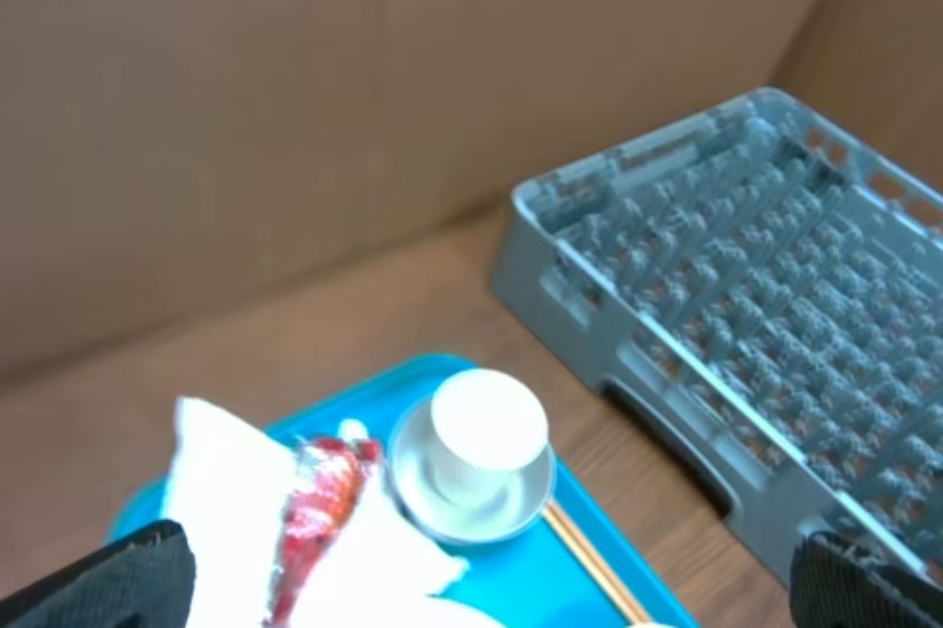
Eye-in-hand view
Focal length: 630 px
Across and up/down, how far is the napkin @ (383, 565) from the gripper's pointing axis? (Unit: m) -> Left: 0.077 m, down: 0.261 m
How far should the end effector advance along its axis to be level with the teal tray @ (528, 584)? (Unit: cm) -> 25.6 cm
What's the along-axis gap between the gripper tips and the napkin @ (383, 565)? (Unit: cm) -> 24.6 cm
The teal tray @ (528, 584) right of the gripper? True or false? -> True
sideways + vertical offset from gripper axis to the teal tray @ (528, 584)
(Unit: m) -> Right: 0.024 m, down: 0.291 m
